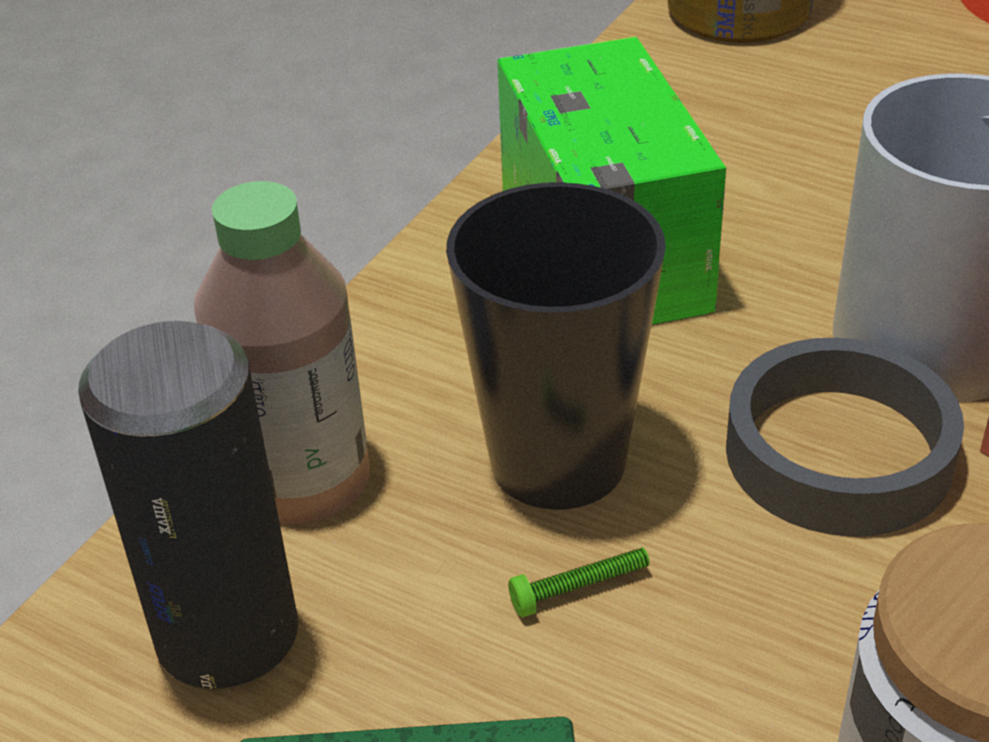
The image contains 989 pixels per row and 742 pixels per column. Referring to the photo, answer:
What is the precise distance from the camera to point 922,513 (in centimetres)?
57.5

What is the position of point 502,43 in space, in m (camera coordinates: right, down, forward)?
(0.013, -0.529, 2.365)

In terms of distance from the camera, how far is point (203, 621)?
498 mm

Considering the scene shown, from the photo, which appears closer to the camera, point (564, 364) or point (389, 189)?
point (564, 364)

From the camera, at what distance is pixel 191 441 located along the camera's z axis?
446 millimetres

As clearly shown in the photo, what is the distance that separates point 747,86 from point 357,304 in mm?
281

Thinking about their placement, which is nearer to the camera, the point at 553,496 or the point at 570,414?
the point at 570,414

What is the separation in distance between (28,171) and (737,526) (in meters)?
1.770

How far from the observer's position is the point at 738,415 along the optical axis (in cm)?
59.1

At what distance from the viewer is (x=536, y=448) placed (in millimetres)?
562

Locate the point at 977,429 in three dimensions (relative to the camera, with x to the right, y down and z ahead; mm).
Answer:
(202, 24, 615)

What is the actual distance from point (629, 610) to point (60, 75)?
6.623 ft

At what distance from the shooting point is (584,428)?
0.554 metres

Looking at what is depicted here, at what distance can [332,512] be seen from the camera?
590 millimetres

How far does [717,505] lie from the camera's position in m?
0.587

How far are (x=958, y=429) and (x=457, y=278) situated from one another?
21.2 cm

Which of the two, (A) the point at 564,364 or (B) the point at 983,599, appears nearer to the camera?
(B) the point at 983,599
